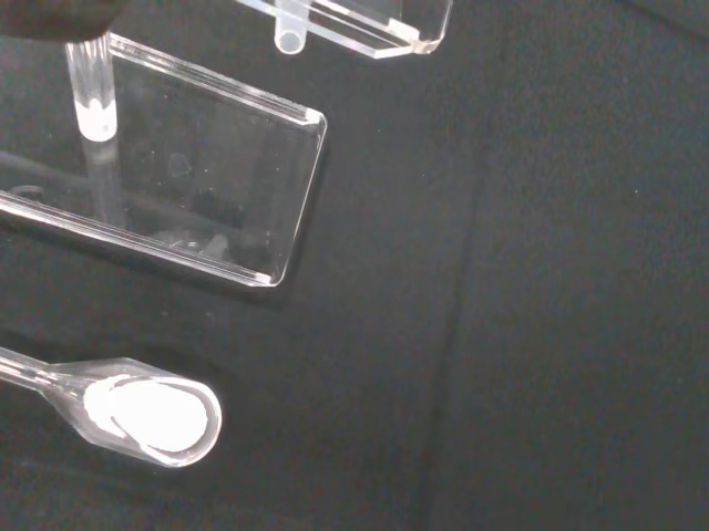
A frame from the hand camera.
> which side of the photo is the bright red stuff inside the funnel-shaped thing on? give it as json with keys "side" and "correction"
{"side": "left", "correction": "the stuff inside it is white, not red"}
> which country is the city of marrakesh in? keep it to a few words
morocco
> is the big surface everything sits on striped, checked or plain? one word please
plain
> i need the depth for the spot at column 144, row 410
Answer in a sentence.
The camera is separated from the spot at column 144, row 410 by 27.4 cm.
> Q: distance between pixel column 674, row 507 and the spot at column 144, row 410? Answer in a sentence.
A straight line from pixel column 674, row 507 to the spot at column 144, row 410 would be 26.8 cm long.
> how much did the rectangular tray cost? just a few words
can't tell from a photo
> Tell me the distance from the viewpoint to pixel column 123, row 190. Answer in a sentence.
Along the camera's viewing axis, pixel column 123, row 190 is 30.6 cm out.
